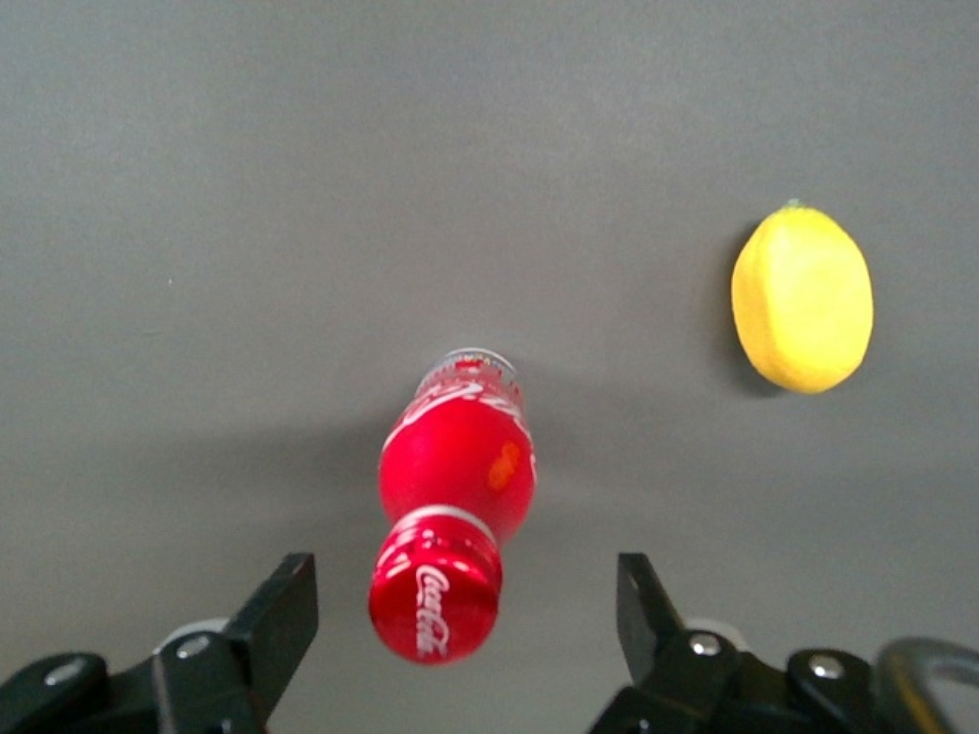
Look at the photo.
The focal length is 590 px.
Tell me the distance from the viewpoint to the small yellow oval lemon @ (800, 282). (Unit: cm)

Approximately 25.1 centimeters

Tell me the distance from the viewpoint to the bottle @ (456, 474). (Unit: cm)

Approximately 14.9 centimeters

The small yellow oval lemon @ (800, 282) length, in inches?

Approximately 3.3 inches

